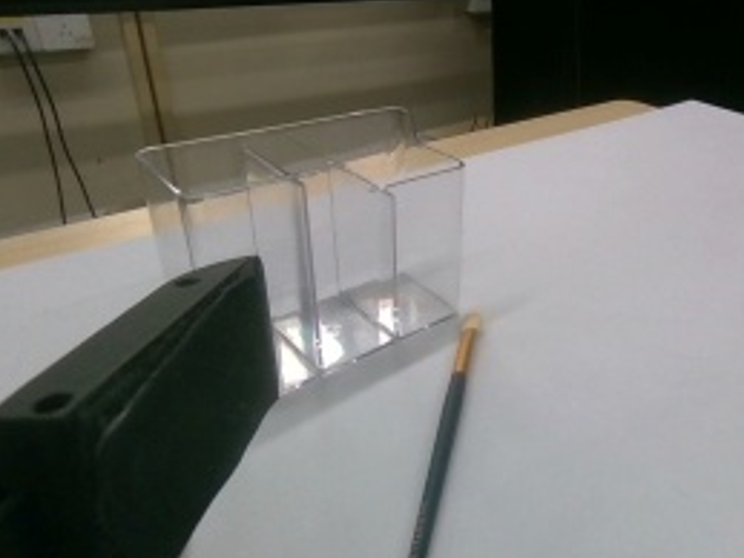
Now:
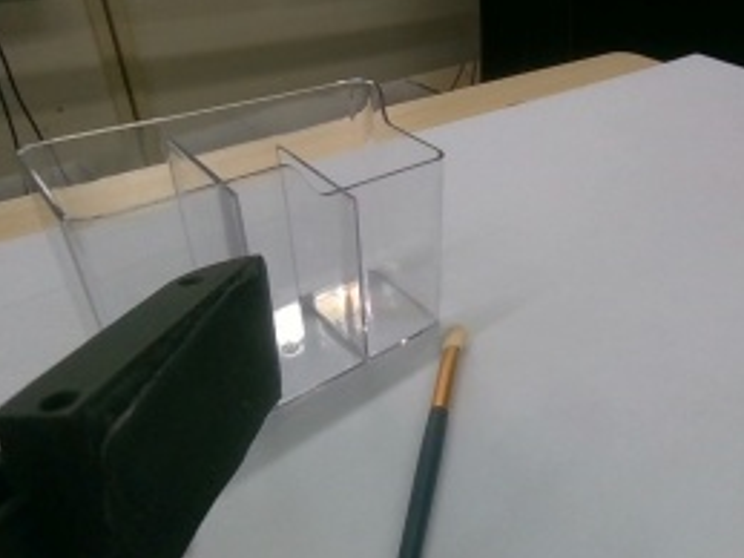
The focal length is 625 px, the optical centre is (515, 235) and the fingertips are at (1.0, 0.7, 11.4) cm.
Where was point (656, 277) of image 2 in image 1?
[649, 281]
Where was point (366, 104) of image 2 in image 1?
[400, 129]
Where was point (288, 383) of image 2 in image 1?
[310, 368]
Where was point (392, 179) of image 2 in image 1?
[423, 181]
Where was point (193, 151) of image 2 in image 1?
[265, 155]
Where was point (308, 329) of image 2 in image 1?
[346, 314]
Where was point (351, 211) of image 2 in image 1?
[391, 207]
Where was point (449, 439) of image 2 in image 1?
[468, 401]
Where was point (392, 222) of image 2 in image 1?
[422, 220]
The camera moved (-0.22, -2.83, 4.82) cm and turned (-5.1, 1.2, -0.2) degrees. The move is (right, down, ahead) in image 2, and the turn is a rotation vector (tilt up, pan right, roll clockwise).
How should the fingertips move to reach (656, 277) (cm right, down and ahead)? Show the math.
In image 1: (649, 281)
Lens distortion: small
Corrected for the turn = (649, 281) rotated by (5.1, -1.2, 0.2) degrees = (635, 226)
Parallax in y = 226 − 277 = -51 px
Pixels from centre = 226 − 235 = -9 px
Depth = (focal length × move down − pixels from centre × move ahead) / parallax = (625 × (-2.83) − (-9) × 4.82) / (-51) = (-1768.75 − (-43.38)) / (-51) = -1725.37 / (-51) = 33.8 cm
Right of the camera = (x − centre x) × depth / focal length = (656 − 515) × 33.8 / 625 = 7.6 cm
Down from the camera = (y − centre y) × depth / focal length = (277 − 235) × 33.8 / 625 = 2.3 cm
Offset = (right, down, depth) − fingertips = (7.6, 2.3, 33.8) − (1.0, 0.7, 11.4) = (6.6, 1.6, 22.4) cm
Would closing now pinch that exact spot? no
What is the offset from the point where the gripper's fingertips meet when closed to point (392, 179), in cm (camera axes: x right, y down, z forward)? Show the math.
In image 1: (423, 181)
Lens distortion: small
Corrected for the turn = (423, 181) rotated by (5.1, -1.2, 0.2) degrees = (409, 124)
Parallax in y = 124 − 179 = -55 px
Pixels from centre = 124 − 235 = -111 px
Depth = (focal length × move down − pixels from centre × move ahead) / parallax = (625 × (-2.83) − (-111) × 4.82) / (-55) = (-1768.75 − (-535.02)) / (-55) = -1233.73 / (-55) = 22.4 cm
Right of the camera = (x − centre x) × depth / focal length = (392 − 515) × 22.4 / 625 = -4.4 cm
Down from the camera = (y − centre y) × depth / focal length = (179 − 235) × 22.4 / 625 = -2.0 cm
Offset = (right, down, depth) − fingertips = (-4.4, -2.0, 22.4) − (1.0, 0.7, 11.4) = (-5.4, -2.7, 11.0) cm
Would closing now pinch that exact spot? no
